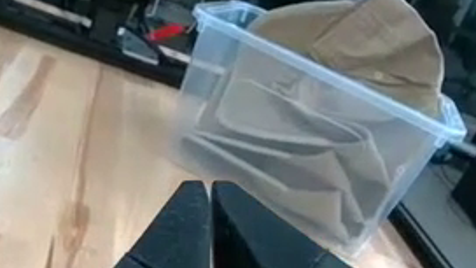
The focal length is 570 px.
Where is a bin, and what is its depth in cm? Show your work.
Location: (291, 132)
Edges: (186, 77), (410, 185)
Apparent span = sqrt((410 - 186)^2 + (185 - 77)^2) = 249 px
Actual span ≈ 22.0 cm
Distance from the camera = focal length * actual span / apparent span = 570 * 22.0 / 249 = 50.4 cm
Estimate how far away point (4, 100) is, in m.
0.546
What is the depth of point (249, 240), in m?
0.079
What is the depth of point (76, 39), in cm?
74.5
